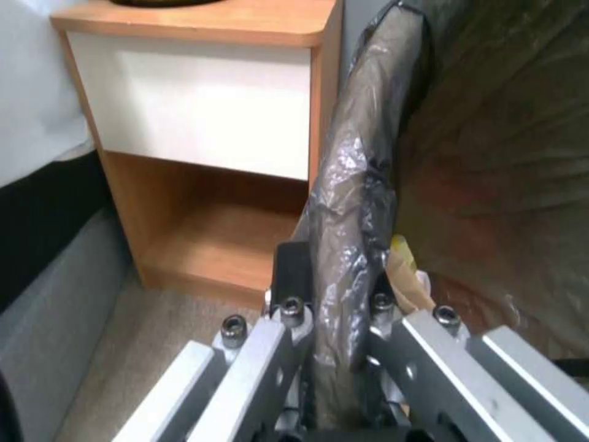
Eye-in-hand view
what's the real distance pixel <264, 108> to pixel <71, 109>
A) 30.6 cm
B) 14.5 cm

A

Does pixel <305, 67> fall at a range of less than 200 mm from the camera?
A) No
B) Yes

A

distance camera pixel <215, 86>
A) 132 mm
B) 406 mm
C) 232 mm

B

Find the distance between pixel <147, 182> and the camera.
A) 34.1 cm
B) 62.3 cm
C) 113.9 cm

B

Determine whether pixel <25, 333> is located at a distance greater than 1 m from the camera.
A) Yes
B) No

B

